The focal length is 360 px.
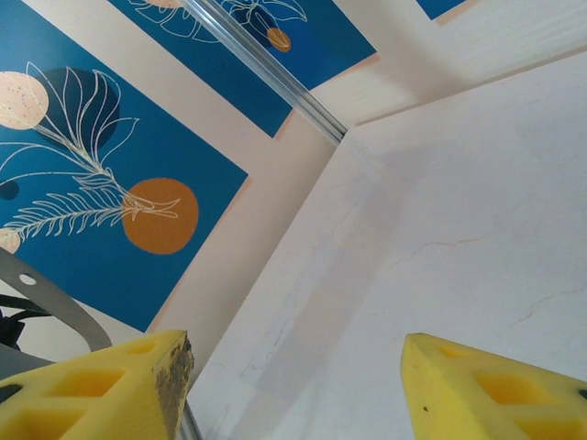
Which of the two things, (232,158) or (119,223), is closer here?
(119,223)

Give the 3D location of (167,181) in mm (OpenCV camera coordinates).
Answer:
(-264, -81, 764)

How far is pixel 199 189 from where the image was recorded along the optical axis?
2.607 feet

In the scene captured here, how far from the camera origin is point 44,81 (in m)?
0.664

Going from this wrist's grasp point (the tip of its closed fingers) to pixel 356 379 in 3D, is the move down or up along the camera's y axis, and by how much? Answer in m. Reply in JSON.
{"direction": "down", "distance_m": 0.153}

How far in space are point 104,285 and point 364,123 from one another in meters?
0.673

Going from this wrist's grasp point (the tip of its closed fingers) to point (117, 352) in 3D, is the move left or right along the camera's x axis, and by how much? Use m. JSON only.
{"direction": "left", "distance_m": 0.039}

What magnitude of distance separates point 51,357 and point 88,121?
0.445 meters

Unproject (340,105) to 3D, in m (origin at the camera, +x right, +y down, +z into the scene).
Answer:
(0.116, -0.271, 0.854)

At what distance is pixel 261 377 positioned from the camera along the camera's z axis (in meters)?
0.569

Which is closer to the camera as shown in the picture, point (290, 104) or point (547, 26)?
point (547, 26)

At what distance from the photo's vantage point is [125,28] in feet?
2.366

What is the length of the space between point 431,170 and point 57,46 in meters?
0.711

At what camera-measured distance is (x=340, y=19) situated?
63.2 cm

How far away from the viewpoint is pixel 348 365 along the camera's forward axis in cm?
44.2

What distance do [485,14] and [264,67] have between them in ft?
1.575

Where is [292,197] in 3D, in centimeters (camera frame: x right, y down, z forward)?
(0.1, -5.6, 89.7)

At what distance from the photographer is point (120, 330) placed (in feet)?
2.385

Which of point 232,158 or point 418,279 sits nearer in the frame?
point 418,279

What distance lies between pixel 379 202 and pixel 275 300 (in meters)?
0.264

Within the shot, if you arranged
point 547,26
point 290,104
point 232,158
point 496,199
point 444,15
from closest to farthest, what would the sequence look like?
1. point 496,199
2. point 547,26
3. point 444,15
4. point 232,158
5. point 290,104

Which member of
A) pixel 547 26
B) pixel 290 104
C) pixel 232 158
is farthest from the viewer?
pixel 290 104

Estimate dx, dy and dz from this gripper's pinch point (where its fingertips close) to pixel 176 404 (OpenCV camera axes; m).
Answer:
(-0.029, 0.011, -0.008)

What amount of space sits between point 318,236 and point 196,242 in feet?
0.916

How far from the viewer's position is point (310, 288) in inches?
24.04

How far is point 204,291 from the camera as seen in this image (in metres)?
0.802

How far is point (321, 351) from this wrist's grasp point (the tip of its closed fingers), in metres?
0.431
